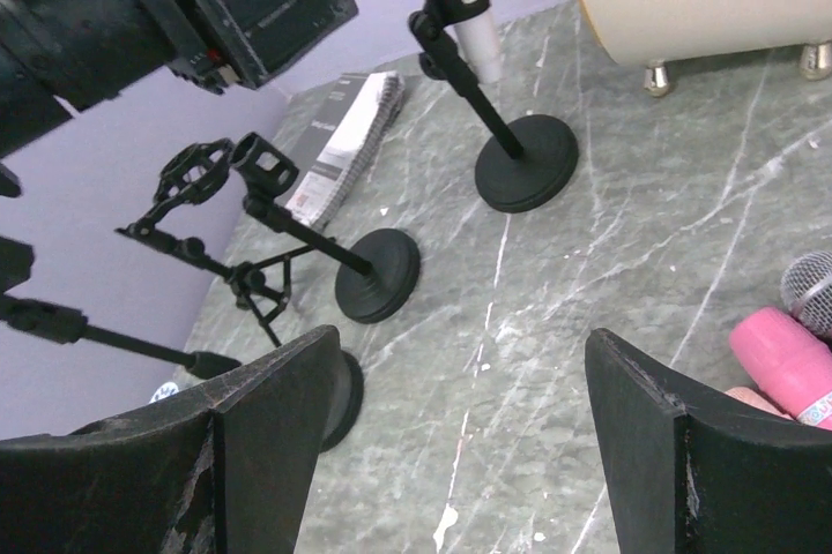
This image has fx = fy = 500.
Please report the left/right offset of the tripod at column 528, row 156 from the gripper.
Probably 5.1 centimeters to the right.
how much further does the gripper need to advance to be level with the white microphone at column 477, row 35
That'd be 31.4 centimeters.
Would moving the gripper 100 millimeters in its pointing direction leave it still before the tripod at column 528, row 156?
yes
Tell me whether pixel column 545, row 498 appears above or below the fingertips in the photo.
Pixel column 545, row 498 appears below the fingertips in the photo.
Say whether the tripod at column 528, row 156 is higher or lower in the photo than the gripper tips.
In the photo, the tripod at column 528, row 156 appears higher than the gripper tips.
